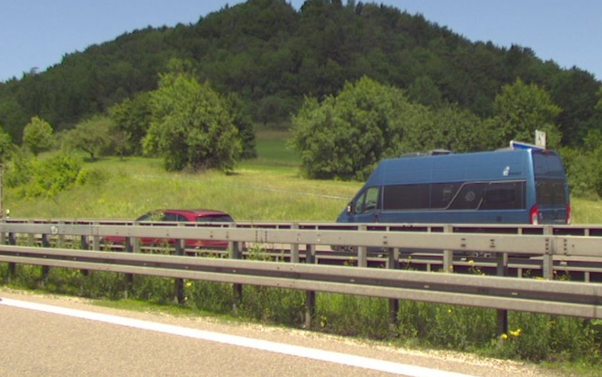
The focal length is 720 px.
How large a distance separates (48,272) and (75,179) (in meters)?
53.5

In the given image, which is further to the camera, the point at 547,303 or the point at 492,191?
the point at 492,191

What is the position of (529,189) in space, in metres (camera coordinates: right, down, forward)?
(5.05, 0.03, 15.88)

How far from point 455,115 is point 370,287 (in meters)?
64.3

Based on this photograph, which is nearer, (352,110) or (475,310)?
(475,310)

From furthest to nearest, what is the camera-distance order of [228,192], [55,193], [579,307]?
[55,193]
[228,192]
[579,307]

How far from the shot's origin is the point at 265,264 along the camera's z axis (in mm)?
9120

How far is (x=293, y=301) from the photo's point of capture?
943 centimetres

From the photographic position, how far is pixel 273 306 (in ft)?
31.0

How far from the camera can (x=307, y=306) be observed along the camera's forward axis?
903cm

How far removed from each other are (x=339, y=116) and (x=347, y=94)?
9.78 feet

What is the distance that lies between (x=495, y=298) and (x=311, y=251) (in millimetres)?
2833

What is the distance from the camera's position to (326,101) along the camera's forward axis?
248ft

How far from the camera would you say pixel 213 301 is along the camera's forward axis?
10310 mm

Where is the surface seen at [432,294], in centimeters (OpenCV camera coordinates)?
(136, 106, 741)

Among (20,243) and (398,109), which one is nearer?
(20,243)

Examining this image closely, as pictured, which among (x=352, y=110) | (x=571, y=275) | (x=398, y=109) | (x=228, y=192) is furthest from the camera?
(x=398, y=109)

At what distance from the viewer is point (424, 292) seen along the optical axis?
749cm

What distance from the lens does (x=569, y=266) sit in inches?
317

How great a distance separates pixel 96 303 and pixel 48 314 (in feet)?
4.43

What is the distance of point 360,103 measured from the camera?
73473 millimetres

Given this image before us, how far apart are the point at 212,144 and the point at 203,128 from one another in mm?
1981

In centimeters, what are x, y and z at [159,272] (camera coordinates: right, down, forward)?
(-203, 118, 1050)
